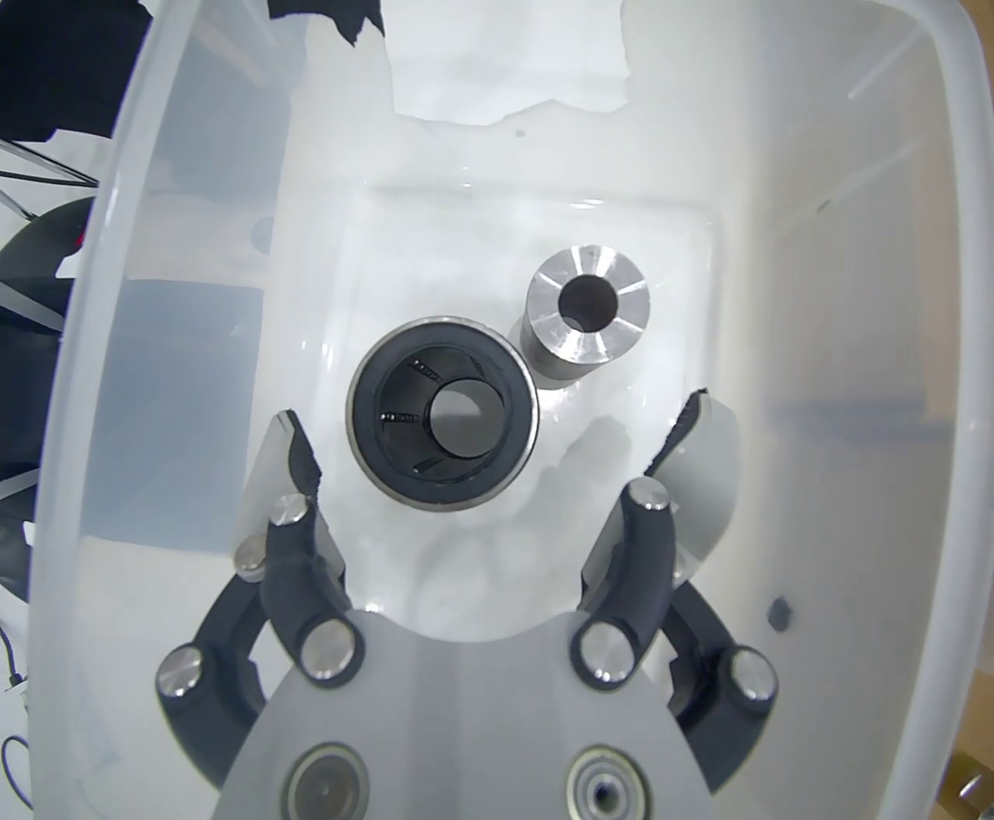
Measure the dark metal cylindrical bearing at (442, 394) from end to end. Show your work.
Real size: about 5.0 cm
Opposite edges: (442, 317), (442, 509)
Size in the image = 509 - 317 = 192 px
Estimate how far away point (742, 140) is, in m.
0.12
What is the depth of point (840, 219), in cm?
9.7
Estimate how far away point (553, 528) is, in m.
0.16
